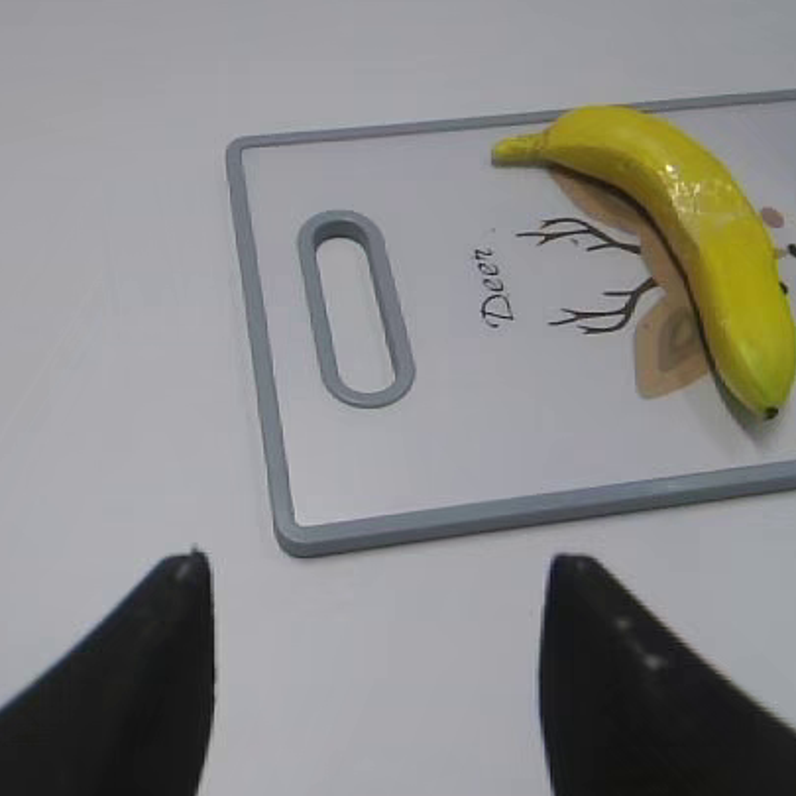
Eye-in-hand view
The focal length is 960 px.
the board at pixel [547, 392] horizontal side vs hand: right
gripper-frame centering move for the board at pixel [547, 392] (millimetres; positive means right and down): 76, 78
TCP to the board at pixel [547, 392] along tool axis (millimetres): 277
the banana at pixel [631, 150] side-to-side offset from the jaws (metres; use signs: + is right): 0.123
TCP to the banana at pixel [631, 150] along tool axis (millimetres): 357
